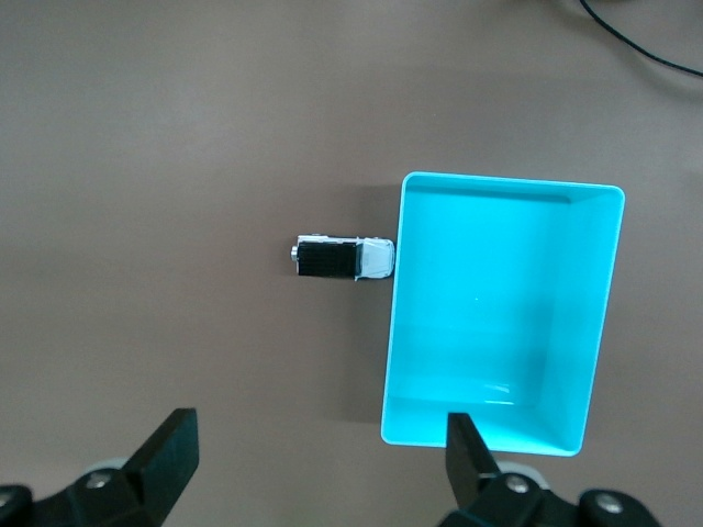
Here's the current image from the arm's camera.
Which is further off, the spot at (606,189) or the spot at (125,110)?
the spot at (125,110)
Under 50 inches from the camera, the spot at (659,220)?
yes
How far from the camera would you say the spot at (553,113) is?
approximately 21.0 inches
